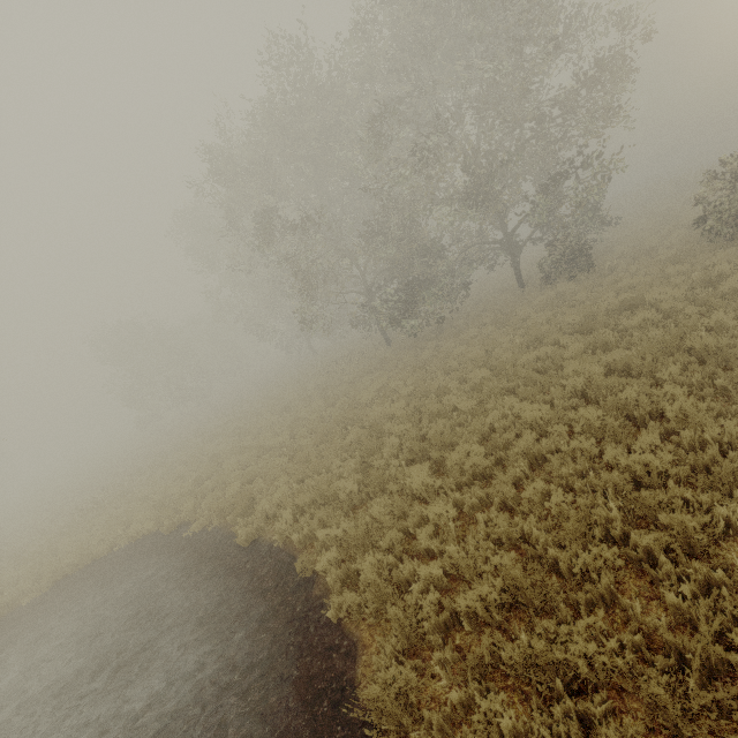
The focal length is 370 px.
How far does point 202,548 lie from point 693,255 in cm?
1900

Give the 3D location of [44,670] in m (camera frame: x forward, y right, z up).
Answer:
(8.27, -7.27, -6.75)

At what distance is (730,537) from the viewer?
169 inches

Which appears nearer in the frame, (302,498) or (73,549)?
(302,498)

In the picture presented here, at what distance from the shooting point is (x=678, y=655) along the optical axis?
134 inches

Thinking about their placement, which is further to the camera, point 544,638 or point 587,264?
point 587,264

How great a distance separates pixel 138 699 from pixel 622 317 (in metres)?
14.4

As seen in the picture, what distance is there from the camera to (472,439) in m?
8.24

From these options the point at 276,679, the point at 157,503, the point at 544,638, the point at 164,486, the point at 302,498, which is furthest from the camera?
the point at 164,486

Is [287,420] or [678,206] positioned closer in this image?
[287,420]

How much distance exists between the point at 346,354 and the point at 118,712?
2436 cm

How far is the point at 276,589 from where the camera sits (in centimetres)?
717

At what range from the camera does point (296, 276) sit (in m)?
19.0

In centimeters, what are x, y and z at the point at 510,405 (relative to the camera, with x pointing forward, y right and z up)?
(917, 351, -90)

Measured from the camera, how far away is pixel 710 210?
43.7 ft

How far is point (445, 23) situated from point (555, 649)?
20.1 meters

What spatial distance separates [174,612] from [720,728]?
9.04 m

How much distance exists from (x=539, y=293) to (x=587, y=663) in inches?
704

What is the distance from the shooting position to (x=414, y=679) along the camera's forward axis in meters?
3.82

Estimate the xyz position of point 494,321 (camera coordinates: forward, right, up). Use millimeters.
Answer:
(16688, 5658, 2164)

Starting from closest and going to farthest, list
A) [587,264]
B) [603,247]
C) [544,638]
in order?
[544,638] → [587,264] → [603,247]

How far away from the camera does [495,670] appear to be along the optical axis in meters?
4.12

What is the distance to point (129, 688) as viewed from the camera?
6.54m
